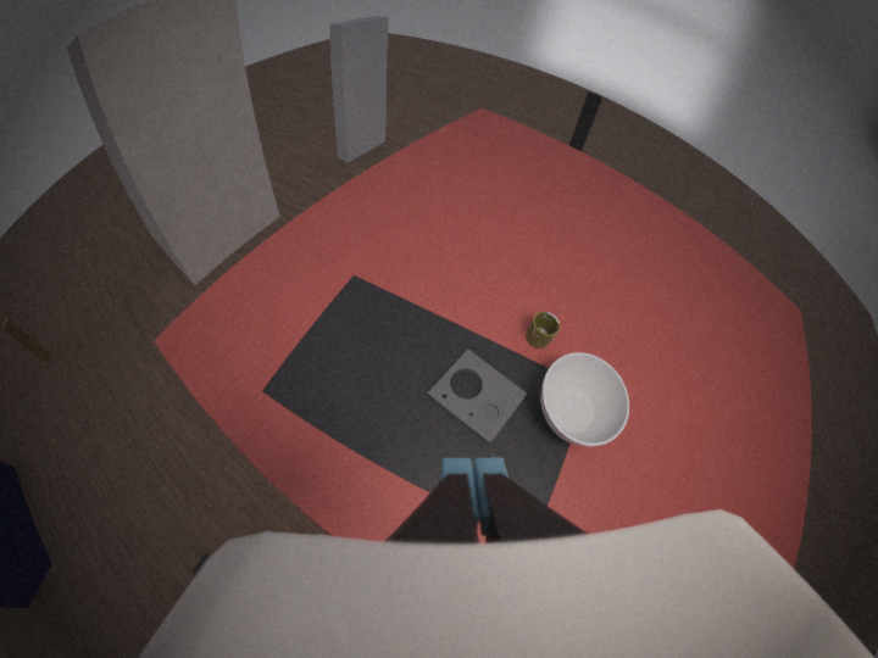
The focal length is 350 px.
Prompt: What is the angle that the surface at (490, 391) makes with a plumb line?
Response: 90 deg

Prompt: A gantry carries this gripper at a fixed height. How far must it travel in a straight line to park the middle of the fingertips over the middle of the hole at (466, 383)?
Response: 14.4 cm

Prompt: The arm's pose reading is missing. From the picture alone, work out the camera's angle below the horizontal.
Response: 58 deg

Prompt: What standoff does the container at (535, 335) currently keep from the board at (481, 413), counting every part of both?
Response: 6.3 cm

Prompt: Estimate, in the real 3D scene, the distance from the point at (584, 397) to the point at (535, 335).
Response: 10.0 cm

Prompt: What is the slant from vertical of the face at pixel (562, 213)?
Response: 90 deg

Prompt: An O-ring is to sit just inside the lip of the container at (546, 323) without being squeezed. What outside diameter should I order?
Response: 3.1 cm

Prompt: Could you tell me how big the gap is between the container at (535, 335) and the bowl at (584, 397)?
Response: 3.4 cm

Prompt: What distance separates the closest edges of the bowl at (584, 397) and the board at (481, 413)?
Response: 1.9 cm

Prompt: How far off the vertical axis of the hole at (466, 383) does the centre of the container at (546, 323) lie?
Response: 12.2 cm

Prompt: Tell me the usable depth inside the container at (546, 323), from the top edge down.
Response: 3.1 cm

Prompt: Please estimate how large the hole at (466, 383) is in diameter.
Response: 3.8 cm

